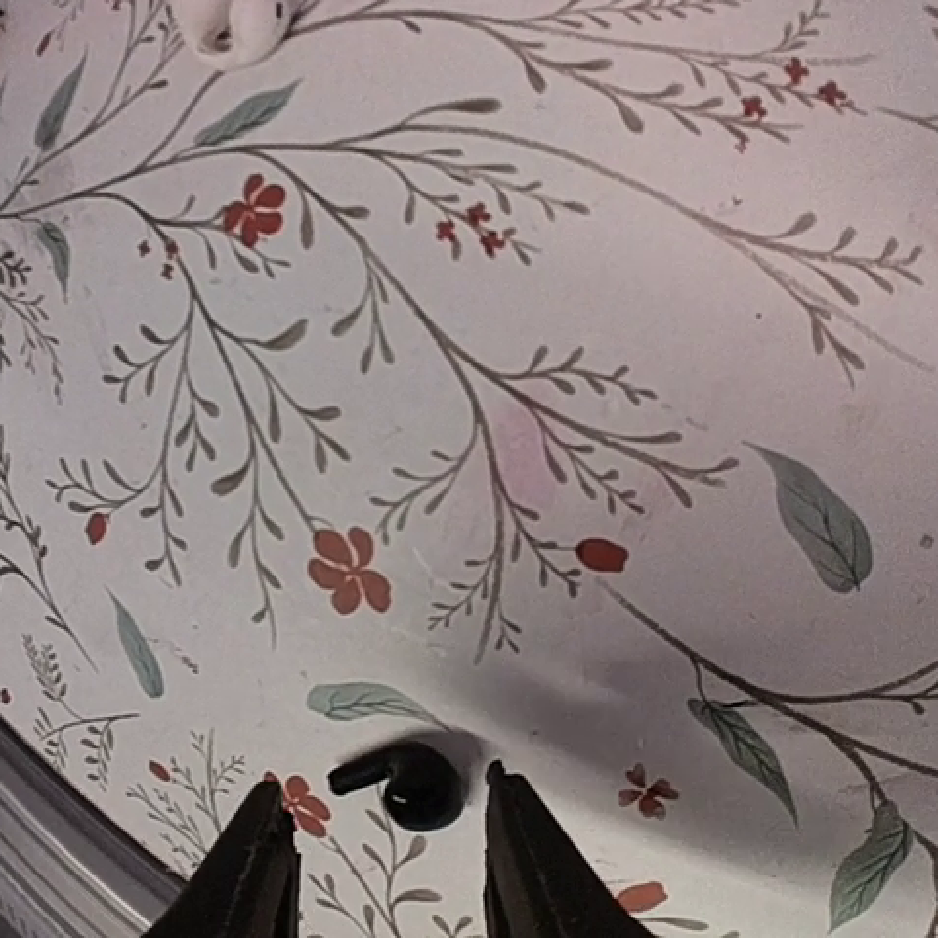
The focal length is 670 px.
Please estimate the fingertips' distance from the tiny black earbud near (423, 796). around 1.0 inches
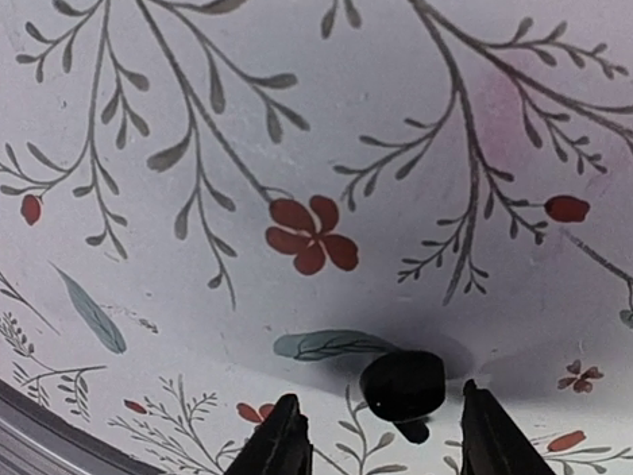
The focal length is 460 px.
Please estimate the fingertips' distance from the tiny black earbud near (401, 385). around 0.4 inches
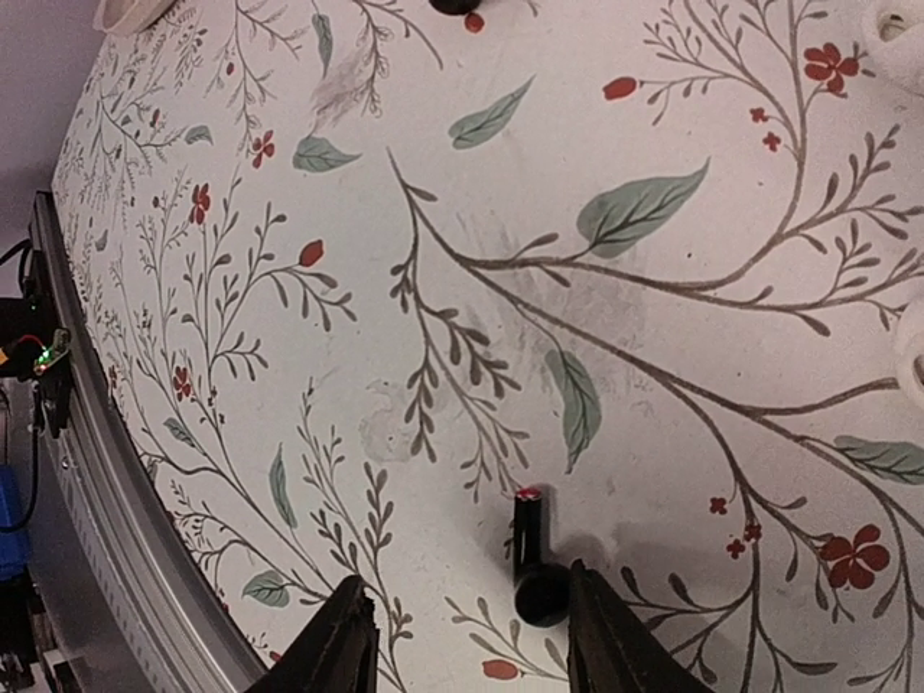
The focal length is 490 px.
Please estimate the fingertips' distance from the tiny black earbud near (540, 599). around 0.6 inches
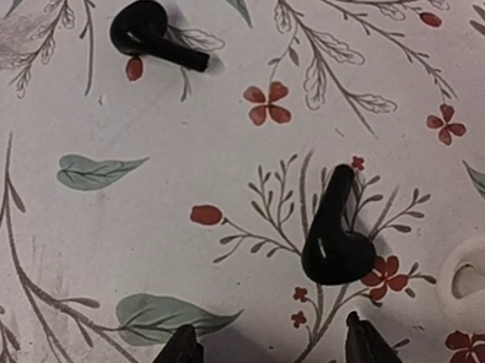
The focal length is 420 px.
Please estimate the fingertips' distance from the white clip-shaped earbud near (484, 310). around 2.2 inches
